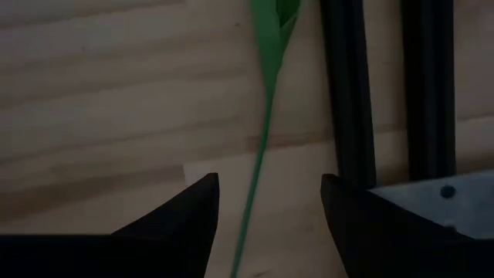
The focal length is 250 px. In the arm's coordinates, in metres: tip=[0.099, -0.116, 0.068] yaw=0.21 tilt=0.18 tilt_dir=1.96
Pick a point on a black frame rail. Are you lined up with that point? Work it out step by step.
Black frame rail: pixel (351, 85)
Spot straight below the gripper: (266, 144)
Error right in the picture ≈ 0.055 m
Error up in the picture ≈ 0.043 m
Picture right, in the arm's axes = (cos(yaw), sin(yaw)) = (cos(0.21), sin(0.21)) = (0.978, 0.208)
Picture up, in the arm's axes = (-sin(yaw), cos(yaw)) = (-0.208, 0.978)
Move = error right × picture right + error up × picture up = 0.055 × (0.978, 0.208) + 0.043 × (-0.208, 0.978) = (0.045, 0.053) m
Goal = tip + move = (0.099, -0.116) + (0.045, 0.053) = (0.144, -0.063) m
Length of the move = √(0.045² + 0.053²) = 0.070 m
Lined up (within 0.02 m)? 0.070 ≥ 0.02, so no
